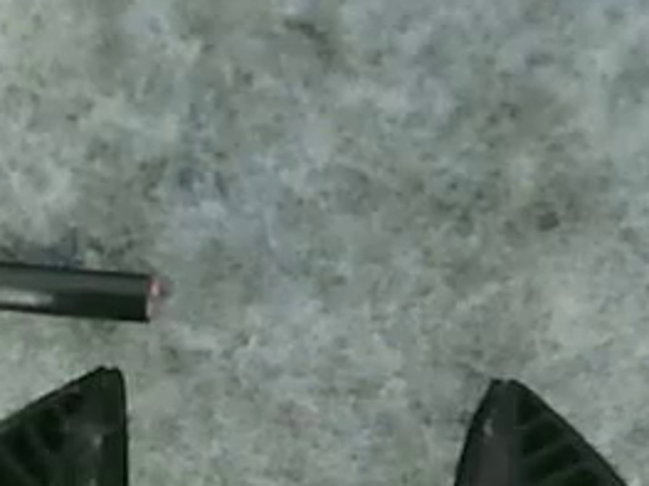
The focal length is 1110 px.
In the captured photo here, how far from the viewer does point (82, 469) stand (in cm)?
10.9

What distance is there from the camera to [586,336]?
0.414 feet

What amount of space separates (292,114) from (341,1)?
0.49 inches

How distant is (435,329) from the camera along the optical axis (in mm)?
125

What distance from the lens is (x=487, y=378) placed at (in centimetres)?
12.8

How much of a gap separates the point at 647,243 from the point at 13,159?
0.068 m

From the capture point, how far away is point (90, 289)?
117 mm

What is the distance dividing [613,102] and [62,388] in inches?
2.56

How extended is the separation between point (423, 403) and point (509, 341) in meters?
0.012

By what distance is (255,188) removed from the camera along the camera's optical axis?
0.383ft

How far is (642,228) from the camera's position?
0.122m

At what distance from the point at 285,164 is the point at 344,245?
11 mm

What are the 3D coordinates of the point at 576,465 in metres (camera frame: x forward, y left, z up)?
(0.112, -0.024, -0.022)

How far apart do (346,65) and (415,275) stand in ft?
0.081

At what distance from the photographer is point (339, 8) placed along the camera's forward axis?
0.361 ft

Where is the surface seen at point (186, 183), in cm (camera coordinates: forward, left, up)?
(11.6, 1.4, 0.6)

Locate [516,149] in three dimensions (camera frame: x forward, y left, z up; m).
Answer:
(0.117, -0.020, 0.010)

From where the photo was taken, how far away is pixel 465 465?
0.406 feet
